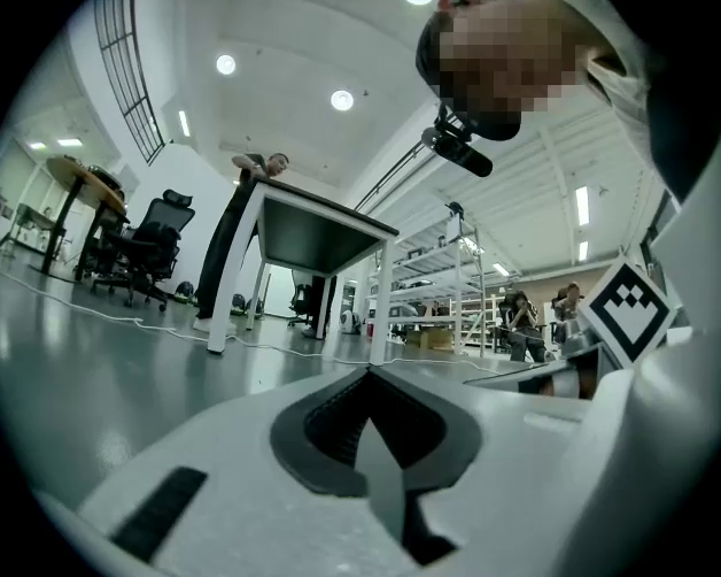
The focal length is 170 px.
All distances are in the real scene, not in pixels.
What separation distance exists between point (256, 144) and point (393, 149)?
4.933 m

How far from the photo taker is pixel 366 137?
438.9 centimetres

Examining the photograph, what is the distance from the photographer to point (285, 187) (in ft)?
2.206

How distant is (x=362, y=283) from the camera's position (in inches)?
127.94

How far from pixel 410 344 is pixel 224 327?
2179 mm

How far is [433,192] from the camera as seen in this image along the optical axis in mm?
2538

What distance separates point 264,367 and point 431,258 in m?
2.087

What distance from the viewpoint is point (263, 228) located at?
101.4 cm

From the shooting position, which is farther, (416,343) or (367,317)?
(367,317)

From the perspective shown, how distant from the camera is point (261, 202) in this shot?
2.085 feet

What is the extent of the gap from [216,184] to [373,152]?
4218 mm

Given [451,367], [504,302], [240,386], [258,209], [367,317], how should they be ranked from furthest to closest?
[367,317] > [504,302] > [451,367] > [258,209] > [240,386]

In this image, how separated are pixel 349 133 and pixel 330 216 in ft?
18.809

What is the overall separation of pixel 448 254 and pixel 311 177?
6.783 metres

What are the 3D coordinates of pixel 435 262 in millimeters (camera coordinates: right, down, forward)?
(1013, -347, 2209)

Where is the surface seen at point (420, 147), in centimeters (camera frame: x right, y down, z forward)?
(116.9, -274.6, 270.7)

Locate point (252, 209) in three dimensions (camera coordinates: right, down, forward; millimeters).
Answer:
(-451, -325, 615)

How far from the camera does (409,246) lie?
2.690 metres

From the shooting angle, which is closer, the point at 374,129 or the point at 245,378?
the point at 245,378

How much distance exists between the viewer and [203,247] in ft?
8.525

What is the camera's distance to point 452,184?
2.452 metres

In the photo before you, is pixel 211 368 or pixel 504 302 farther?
pixel 504 302

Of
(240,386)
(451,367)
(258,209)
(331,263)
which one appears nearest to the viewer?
(240,386)
